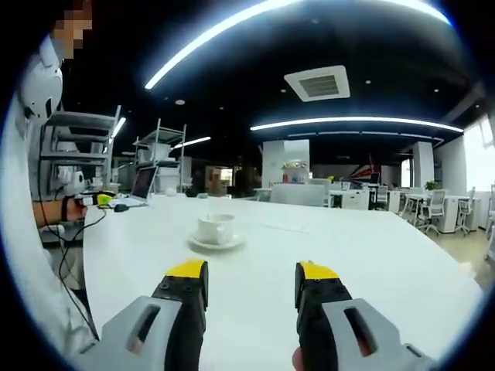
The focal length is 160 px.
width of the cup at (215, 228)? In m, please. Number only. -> 0.086
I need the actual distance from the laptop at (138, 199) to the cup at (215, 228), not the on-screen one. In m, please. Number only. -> 0.899
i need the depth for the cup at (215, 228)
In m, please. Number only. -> 0.354
